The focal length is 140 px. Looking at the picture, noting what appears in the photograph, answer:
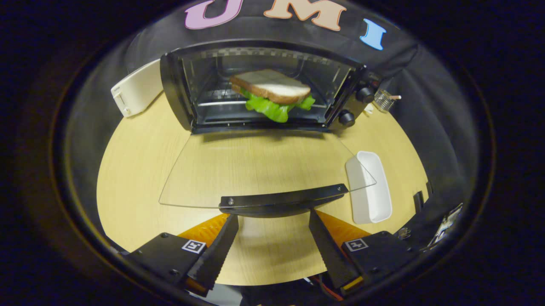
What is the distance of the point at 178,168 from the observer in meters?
0.204

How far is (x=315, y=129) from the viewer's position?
0.269 metres

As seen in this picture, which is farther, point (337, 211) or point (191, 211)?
point (337, 211)

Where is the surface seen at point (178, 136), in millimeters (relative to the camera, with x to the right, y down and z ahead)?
(-205, -54, 237)

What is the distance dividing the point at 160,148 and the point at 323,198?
30.6 cm

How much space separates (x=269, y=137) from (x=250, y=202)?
0.579ft

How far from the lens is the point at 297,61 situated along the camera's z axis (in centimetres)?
29.5

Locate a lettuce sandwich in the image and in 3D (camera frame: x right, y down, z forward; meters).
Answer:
(272, 94), at (-0.004, -0.101, 0.173)

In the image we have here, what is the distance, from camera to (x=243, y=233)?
16.7cm

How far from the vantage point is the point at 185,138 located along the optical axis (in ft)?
0.782

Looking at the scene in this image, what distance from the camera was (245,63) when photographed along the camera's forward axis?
0.957 feet

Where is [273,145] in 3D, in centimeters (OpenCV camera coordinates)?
(-0.5, -2.8, 26.6)

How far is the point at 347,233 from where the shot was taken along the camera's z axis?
84 mm

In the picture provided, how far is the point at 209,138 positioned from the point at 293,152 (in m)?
0.168

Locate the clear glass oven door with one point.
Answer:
[264,170]

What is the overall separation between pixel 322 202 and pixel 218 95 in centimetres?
28.9

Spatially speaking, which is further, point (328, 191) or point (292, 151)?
point (292, 151)

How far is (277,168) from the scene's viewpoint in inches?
9.40

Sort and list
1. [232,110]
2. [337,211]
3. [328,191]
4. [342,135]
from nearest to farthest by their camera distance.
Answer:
[328,191]
[337,211]
[232,110]
[342,135]

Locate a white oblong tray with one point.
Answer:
(371, 187)
